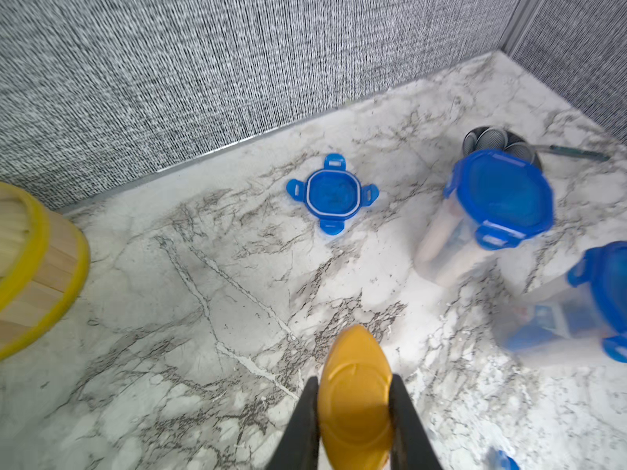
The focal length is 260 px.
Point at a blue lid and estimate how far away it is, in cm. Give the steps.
Position in the image: (504, 193)
Edge pixels: (471, 153), (531, 237)
Size in pixels = sqrt((531 - 471)^2 + (237 - 153)^2) = 103 px
True size: about 7.9 cm
Depth = focal length * true size / size in pixels = 260 * 7.9 / 103 = 19.9 cm
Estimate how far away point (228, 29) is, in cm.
30.9
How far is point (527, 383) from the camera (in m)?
0.286
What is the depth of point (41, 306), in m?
0.243
